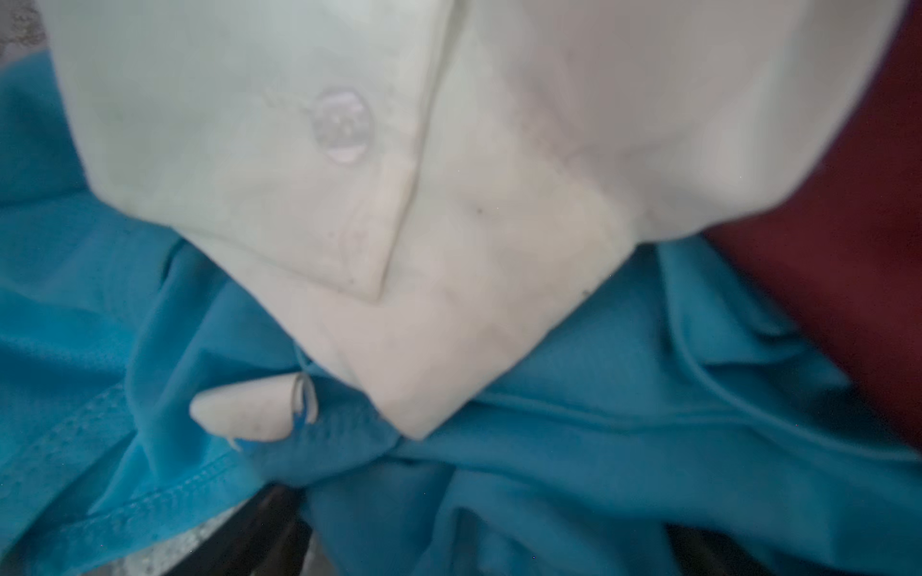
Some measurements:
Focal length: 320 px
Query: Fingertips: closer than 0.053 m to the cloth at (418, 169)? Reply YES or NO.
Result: NO.
